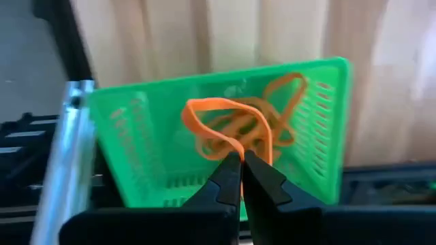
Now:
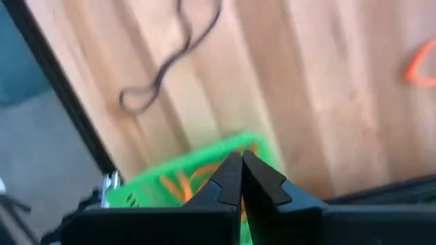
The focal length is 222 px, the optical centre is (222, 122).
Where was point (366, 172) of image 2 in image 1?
[387, 146]
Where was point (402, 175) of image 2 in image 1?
[415, 156]
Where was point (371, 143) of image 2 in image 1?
[406, 117]
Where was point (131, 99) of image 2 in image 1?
out of view
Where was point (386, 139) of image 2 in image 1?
[421, 116]
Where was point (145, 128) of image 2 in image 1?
[155, 23]
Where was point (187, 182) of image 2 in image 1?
[195, 114]
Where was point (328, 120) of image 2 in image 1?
[379, 79]
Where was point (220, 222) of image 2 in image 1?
on the gripper
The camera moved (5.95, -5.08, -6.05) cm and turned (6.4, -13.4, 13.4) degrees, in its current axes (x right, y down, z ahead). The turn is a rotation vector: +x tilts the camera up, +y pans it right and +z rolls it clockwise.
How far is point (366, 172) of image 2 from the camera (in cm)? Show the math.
In image 1: (387, 146)
Lens distortion: small
Corrected for the turn = (387, 146) rotated by (-6.4, 13.4, -13.4) degrees = (494, 124)
Shift in x = 494 - 366 = 128 px
Pixels from centre = 494 - 222 = 272 px
Depth = (focal length · move right - pixels from centre · move ahead) / shift = (222 · 5.95 - 272 · (-6.05)) / 128 = (1320.9 - (-1645.6)) / 128 = 2966.5 / 128 = 23.2 cm
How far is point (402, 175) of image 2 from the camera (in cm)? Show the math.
In image 1: (415, 156)
Lens distortion: small
Corrected for the turn = (415, 156) rotated by (-6.4, 13.4, -13.4) degrees = (543, 128)
Shift in x = 543 - 402 = 141 px
Pixels from centre = 543 - 222 = 321 px
Depth = (focal length · move right - pixels from centre · move ahead) / shift = (222 · 5.95 - 321 · (-6.05)) / 141 = (1320.9 - (-1942.05)) / 141 = 3262.95 / 141 = 23.1 cm
